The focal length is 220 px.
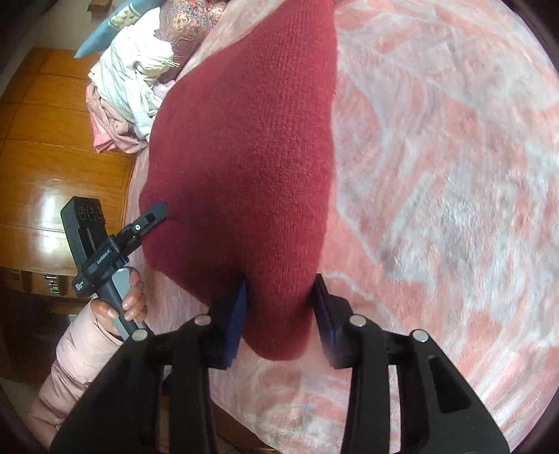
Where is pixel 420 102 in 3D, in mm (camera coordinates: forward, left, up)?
(93, -85, 78)

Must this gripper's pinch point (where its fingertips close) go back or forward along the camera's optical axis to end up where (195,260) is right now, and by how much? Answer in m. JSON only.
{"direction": "forward", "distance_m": 0.040}

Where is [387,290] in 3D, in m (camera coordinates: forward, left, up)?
(0.103, -0.058, -0.033)

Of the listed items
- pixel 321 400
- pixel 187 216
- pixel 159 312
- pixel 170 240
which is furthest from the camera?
pixel 159 312

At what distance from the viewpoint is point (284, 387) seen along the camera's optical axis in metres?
0.140

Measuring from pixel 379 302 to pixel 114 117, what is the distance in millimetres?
929

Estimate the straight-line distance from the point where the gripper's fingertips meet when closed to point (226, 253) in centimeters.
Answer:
4.3

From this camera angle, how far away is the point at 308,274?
0.109 m

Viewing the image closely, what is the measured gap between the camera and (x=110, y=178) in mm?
1546

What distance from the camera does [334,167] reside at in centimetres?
13.2

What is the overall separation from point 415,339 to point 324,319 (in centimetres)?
3.9

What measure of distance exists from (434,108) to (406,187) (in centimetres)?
5.5

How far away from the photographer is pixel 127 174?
1.668m

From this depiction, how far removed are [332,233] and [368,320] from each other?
0.064 metres

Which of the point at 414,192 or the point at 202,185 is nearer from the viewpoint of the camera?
the point at 414,192

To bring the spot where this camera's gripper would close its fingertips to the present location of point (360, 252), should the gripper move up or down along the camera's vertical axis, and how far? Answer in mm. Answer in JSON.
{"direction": "up", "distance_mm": 23}

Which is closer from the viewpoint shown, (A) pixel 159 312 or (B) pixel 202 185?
(B) pixel 202 185

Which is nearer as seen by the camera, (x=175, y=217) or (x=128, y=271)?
(x=175, y=217)

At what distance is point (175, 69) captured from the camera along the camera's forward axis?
0.506m

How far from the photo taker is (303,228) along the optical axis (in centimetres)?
10.5

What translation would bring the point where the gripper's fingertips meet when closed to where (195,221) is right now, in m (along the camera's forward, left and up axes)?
(0.031, 0.069, 0.043)

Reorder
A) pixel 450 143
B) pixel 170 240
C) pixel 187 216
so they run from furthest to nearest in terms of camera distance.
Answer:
pixel 170 240
pixel 187 216
pixel 450 143

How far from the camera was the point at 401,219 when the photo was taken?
0.334ft

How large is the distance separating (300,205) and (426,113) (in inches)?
3.76

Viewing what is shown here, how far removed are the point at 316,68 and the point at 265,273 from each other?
11.9cm

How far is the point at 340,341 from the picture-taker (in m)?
0.069

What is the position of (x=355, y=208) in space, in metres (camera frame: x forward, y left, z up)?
(0.120, -0.043, 0.012)
